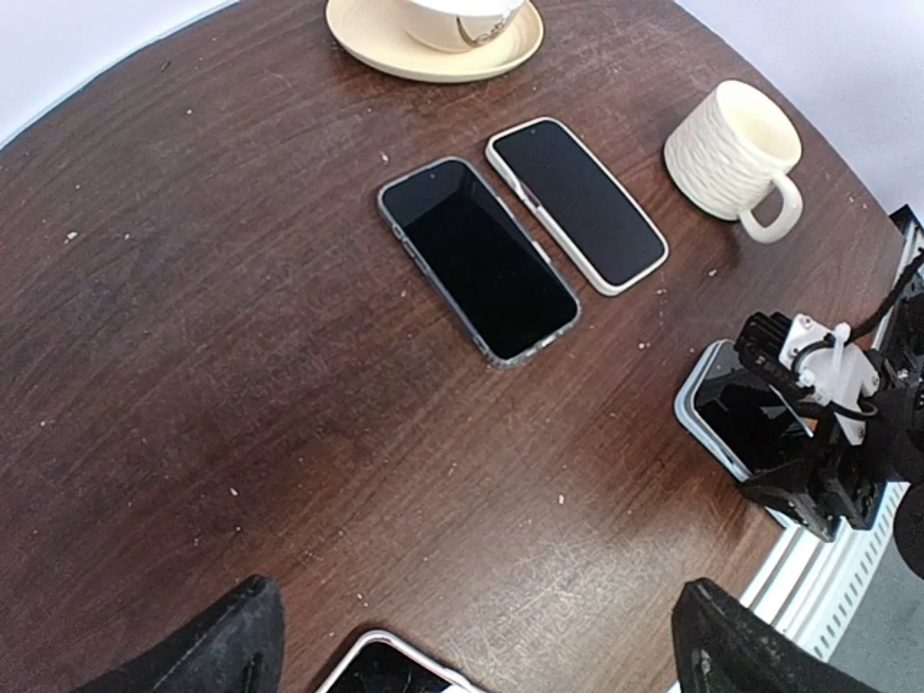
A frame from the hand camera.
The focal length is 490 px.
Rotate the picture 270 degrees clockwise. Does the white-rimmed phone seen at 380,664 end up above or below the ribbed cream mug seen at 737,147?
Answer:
below
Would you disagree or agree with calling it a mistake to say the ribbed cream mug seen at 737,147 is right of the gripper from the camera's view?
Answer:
disagree
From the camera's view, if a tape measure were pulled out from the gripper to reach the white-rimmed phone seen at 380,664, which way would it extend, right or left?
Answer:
left
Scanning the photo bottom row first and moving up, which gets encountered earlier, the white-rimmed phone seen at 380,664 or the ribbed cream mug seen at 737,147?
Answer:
the white-rimmed phone
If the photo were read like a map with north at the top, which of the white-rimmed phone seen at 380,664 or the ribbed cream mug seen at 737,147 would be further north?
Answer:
the ribbed cream mug
